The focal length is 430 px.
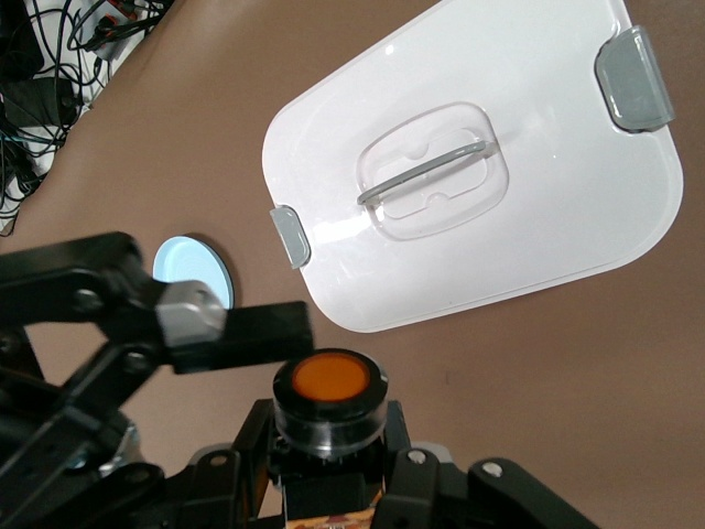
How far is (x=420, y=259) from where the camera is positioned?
381 millimetres

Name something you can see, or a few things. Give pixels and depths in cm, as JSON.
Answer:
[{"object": "orange switch", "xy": [328, 388], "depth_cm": 12.7}]

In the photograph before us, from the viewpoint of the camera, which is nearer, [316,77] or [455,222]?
[455,222]

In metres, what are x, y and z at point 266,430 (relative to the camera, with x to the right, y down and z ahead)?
(-0.029, 0.054, 0.140)

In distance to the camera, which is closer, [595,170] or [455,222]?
[595,170]

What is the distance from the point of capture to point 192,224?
28.50 inches

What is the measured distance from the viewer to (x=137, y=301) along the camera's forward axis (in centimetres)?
15.7

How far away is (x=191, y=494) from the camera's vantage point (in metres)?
0.10

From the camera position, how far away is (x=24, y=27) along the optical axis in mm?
820

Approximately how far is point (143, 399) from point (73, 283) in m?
0.89

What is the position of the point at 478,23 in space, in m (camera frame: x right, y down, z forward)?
(0.092, -0.181, 0.316)

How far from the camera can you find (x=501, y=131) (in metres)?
0.33

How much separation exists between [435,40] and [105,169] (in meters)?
0.71

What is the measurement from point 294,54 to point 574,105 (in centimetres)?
39.1

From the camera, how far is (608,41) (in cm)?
28.3

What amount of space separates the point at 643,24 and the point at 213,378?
2.591ft

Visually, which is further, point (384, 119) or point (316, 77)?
point (316, 77)

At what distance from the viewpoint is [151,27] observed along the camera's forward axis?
26.17 inches
